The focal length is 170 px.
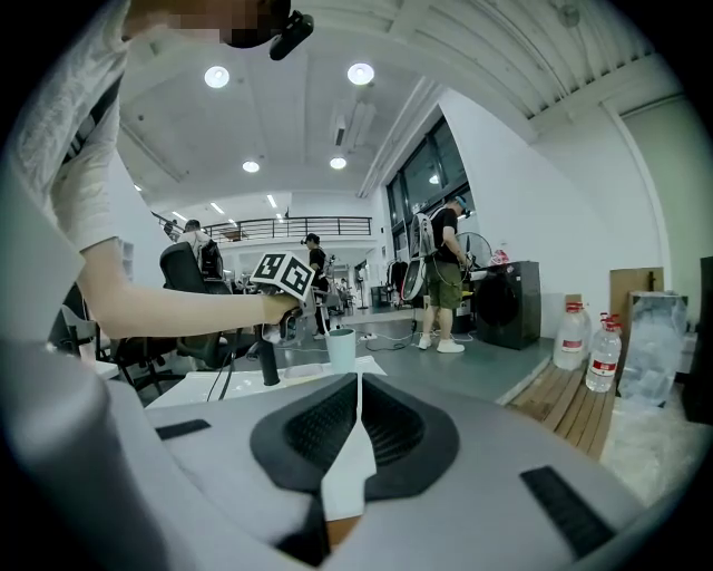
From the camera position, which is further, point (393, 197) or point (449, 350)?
point (393, 197)

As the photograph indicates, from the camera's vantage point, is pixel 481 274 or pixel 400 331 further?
pixel 400 331

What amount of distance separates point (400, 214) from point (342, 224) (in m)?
2.454

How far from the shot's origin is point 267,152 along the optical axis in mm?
4455

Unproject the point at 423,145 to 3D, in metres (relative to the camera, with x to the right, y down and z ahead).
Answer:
(1.759, -3.956, 3.645)

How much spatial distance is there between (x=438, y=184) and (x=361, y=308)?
461.5 centimetres

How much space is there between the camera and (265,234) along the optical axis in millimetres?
6187

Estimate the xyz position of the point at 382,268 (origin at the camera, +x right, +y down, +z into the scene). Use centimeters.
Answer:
(87.9, -80.5, 645.4)

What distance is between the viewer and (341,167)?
509.9 centimetres

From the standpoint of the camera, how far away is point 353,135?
3.957 meters

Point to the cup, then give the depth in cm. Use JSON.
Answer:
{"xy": [341, 348], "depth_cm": 42.7}

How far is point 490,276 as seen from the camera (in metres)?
1.537

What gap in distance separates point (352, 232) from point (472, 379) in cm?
658.9

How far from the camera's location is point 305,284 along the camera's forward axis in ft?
0.965

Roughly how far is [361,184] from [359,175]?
43.0cm

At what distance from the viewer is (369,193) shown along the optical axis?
6.681 m

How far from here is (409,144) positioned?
12.103 ft

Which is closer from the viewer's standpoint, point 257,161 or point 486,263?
point 486,263
